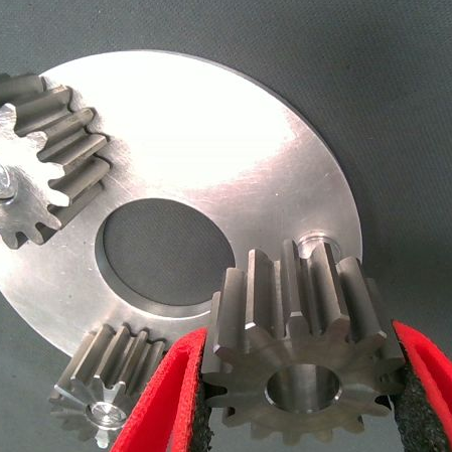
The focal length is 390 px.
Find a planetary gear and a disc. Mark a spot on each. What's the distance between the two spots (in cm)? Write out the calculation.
Planetary gear: at (102, 383), depth: about 12.9 cm
Disc: at (202, 140), depth: about 11.3 cm
Offset in the image plane: about 8.5 cm
Depth offset = 12.9 - 11.3 = 1.6 cm
Total distance = sqrt(offset in the image plane^2 + depth offset^2) = sqrt(8.5^2 + 1.6^2) = 8.6 cm
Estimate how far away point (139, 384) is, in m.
0.136
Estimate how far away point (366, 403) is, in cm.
8.3
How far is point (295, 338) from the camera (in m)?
0.073
